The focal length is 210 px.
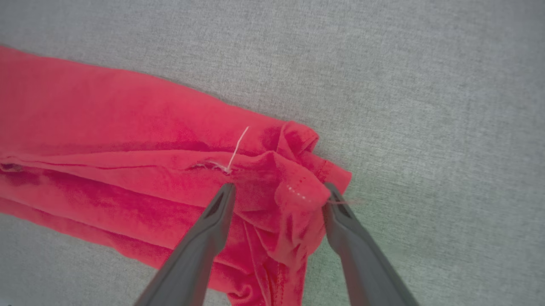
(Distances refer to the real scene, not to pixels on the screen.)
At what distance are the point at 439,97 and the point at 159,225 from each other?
19.2 cm

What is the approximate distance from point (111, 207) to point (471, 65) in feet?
0.813

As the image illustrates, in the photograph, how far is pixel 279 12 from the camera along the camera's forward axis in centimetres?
14.9

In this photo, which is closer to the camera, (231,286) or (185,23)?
(231,286)

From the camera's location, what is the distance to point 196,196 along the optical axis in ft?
0.402

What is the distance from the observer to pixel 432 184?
12.5cm

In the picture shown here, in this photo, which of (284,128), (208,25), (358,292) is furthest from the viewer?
(208,25)

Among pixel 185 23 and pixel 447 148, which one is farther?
pixel 185 23

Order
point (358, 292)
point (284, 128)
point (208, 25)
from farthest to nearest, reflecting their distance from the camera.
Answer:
point (208, 25), point (284, 128), point (358, 292)

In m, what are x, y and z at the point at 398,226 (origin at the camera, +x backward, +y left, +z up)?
(-0.125, -0.076, -0.044)

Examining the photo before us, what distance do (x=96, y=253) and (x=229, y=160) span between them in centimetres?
14.0

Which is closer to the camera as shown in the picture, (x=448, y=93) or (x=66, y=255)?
(x=448, y=93)

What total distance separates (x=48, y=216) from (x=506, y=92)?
0.322 meters

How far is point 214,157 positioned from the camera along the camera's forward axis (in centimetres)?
11.7

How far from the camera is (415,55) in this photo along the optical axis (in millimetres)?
135

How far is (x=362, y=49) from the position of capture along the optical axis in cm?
13.9

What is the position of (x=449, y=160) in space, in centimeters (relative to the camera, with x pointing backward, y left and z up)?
(-12.5, -10.8, -0.5)

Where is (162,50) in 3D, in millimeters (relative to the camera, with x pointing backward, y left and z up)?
(-155, 82, 77)

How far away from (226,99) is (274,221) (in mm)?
87

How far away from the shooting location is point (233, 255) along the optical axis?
122 mm

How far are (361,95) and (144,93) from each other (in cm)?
14.1

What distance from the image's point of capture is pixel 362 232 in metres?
0.075

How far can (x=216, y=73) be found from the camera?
0.484 ft
